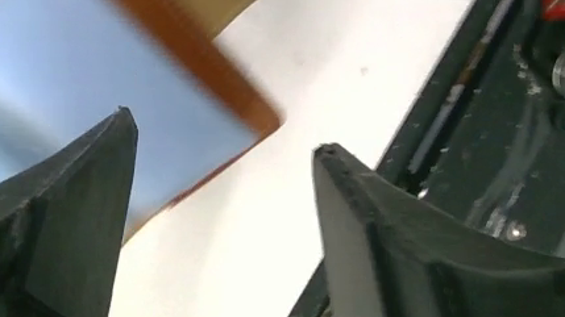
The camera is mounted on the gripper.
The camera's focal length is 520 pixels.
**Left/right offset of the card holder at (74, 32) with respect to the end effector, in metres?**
0.044 metres to the left.

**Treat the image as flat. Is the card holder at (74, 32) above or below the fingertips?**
Above.

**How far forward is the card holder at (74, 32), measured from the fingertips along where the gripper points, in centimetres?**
3.2 centimetres.

